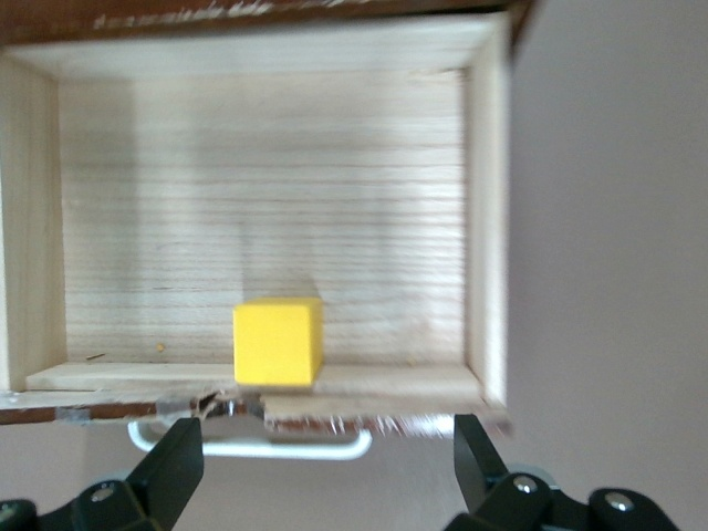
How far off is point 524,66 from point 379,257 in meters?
0.276

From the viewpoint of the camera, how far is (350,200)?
30.5 centimetres

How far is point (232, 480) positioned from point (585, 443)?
0.312 meters

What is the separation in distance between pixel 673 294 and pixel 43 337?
1.682ft

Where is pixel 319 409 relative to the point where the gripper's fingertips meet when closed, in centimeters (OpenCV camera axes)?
(-1.1, 2.3, 8.6)

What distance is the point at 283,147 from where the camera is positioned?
30.6 cm

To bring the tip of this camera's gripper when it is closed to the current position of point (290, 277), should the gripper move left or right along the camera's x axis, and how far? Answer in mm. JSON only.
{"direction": "left", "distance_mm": 37}

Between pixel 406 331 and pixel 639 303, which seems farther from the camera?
pixel 639 303

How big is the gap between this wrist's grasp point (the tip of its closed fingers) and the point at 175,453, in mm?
57

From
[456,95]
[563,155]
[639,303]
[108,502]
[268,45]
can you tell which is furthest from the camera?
[563,155]

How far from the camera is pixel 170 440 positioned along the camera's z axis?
129mm

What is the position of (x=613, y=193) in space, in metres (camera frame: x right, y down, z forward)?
(0.243, -0.070, 0.401)

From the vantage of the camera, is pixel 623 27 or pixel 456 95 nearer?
pixel 456 95

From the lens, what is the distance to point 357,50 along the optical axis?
0.278m

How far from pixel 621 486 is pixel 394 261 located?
28.0 centimetres

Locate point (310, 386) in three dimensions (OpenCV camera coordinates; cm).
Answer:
(-2.9, 7.4, 26.4)

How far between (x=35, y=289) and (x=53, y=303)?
19 millimetres

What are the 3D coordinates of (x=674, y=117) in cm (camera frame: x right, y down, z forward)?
(30.7, -14.4, 40.9)

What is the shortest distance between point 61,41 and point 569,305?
435 millimetres

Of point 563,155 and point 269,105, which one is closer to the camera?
point 269,105

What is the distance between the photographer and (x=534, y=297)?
0.390m

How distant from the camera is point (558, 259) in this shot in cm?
39.5

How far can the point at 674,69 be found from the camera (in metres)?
0.417

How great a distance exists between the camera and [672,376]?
0.372 meters

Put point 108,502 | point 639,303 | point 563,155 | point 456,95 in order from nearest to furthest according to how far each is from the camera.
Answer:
point 108,502, point 456,95, point 639,303, point 563,155

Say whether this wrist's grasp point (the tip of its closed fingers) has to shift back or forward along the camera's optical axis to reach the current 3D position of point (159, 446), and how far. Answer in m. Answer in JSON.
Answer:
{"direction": "back", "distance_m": 0.037}

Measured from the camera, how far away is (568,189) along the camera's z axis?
1.327 ft
